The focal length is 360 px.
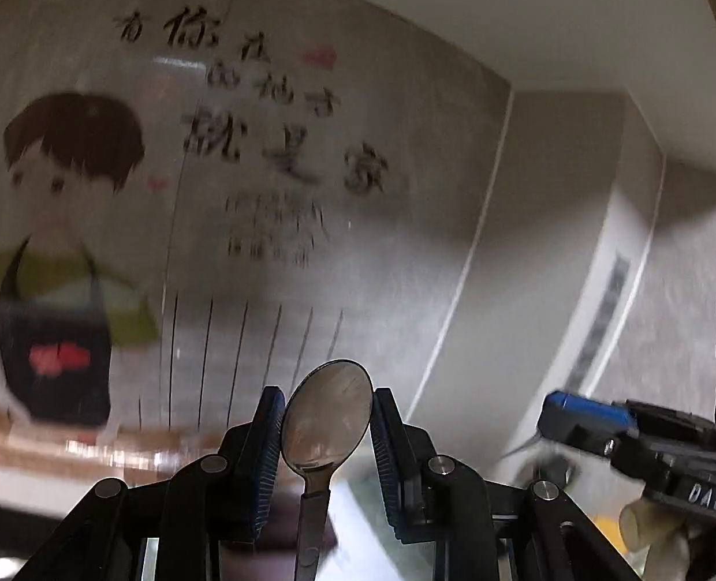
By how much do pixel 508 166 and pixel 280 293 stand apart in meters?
0.359

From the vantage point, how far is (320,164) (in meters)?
0.366

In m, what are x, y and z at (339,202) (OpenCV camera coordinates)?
(-0.020, -0.099, 0.393)

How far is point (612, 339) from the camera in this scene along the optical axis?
0.448 metres

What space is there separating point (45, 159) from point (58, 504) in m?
0.444

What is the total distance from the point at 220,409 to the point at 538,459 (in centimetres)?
46.5

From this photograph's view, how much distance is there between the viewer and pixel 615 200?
12.78 inches

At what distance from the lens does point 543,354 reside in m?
0.387

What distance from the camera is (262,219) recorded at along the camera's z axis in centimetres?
36.1

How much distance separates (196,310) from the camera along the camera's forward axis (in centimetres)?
36.3

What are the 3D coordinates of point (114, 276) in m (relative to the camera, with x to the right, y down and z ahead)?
(-0.252, -0.017, 0.308)

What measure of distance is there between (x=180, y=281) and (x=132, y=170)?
130mm

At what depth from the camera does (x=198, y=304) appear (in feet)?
1.189

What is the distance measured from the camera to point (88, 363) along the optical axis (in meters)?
0.321

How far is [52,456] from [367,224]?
54.5cm

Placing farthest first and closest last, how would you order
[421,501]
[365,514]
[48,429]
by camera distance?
[365,514]
[48,429]
[421,501]

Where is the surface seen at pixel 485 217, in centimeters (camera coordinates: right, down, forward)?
(18.9, -10.8, 49.1)

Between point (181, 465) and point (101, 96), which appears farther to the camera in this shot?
point (181, 465)

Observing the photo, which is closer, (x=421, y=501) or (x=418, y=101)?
(x=421, y=501)

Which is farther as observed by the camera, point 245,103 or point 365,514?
point 365,514

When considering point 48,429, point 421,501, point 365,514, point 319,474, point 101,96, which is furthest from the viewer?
point 365,514

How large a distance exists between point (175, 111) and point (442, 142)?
12.46 inches

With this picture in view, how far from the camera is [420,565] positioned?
408 mm
